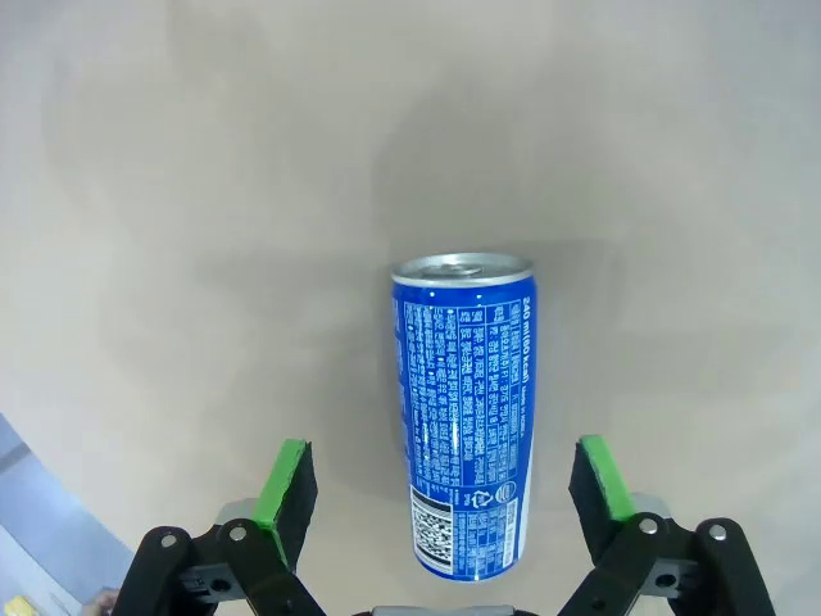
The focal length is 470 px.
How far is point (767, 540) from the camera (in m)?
0.20
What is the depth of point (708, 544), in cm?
7.5
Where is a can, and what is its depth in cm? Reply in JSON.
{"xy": [463, 304], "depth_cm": 14.5}
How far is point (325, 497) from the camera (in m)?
0.23
